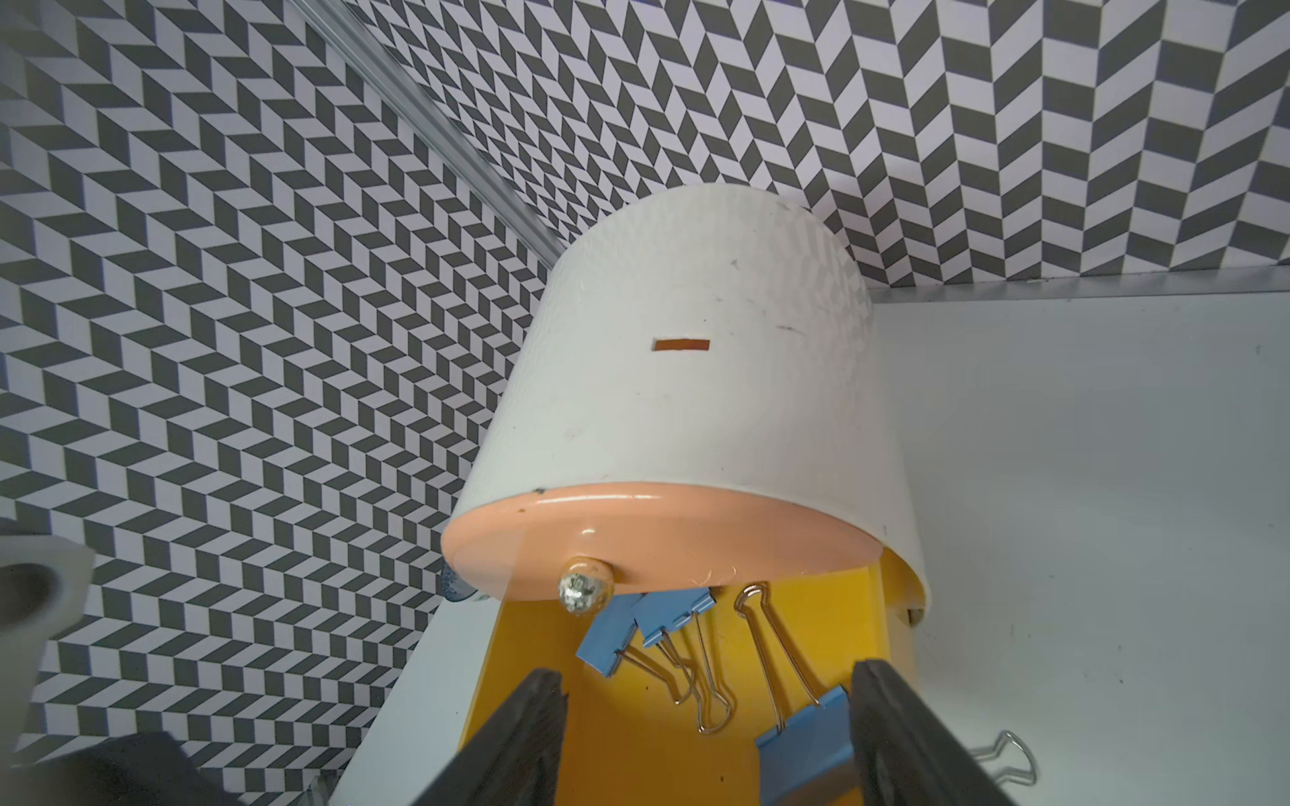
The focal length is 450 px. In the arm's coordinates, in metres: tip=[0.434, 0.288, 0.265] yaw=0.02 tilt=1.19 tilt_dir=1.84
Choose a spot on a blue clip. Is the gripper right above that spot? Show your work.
Blue clip: pixel (801, 747)
Where the gripper would land: (906, 753)
Error right in the picture ≈ -0.022 m
Error up in the picture ≈ -0.004 m
Picture right, in the arm's axes = (cos(yaw), sin(yaw)) = (cos(0.02), sin(0.02)) = (1.000, 0.020)
Picture up, in the arm's axes = (-sin(yaw), cos(yaw)) = (-0.020, 1.000)
Move = error right · picture right + error up · picture up = -0.022 · (1.000, 0.020) + (-0.004) · (-0.020, 1.000) = (-0.022, -0.004) m
Target = tip + move = (0.434, 0.288) + (-0.022, -0.004) = (0.412, 0.284) m
Distance to move = √((-0.022)² + (-0.004)²) = 0.022 m
Lined up (within 0.02 m)? 0.022 ≥ 0.02, so no
